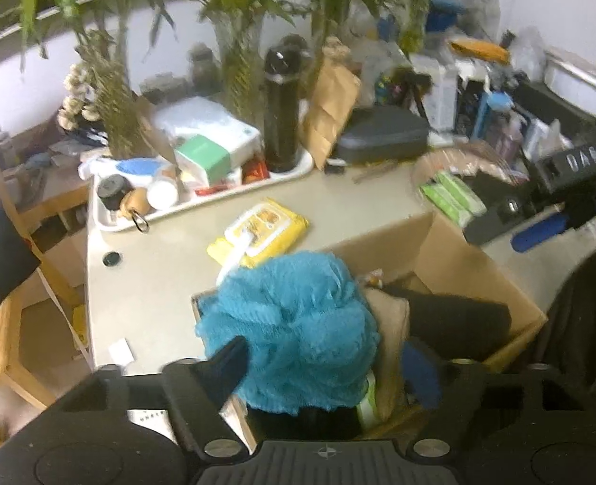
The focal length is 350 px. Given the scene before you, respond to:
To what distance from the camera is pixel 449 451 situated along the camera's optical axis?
2.12 inches

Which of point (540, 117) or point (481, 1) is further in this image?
point (481, 1)

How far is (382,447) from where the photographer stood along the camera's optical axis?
0.058 meters

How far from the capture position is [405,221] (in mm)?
342

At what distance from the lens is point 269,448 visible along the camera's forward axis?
0.195 feet

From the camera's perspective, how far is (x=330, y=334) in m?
0.201

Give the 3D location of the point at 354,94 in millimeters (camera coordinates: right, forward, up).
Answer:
(96, 581, 264)

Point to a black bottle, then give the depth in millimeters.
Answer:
(282,107), 579 millimeters

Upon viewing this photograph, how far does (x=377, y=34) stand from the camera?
1150 millimetres

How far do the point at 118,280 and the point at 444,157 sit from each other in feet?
2.184

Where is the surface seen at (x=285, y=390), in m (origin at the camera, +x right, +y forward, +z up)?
(-0.008, 0.195, -0.087)

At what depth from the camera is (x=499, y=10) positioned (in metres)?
1.092

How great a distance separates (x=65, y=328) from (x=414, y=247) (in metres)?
1.056

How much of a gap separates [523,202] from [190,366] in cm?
17.9

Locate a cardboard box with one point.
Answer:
(466, 254)

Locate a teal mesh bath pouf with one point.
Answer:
[292,326]

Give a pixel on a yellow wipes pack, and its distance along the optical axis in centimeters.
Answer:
[257,230], 50.6 centimeters

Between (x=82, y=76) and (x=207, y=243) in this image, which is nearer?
(x=82, y=76)

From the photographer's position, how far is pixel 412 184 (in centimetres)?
65.4

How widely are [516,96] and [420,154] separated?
335 mm

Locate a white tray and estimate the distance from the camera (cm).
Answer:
(196,198), 61.9 cm

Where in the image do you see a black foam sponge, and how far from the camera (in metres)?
[457,321], 0.253 metres

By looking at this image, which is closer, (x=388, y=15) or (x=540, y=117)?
(x=540, y=117)
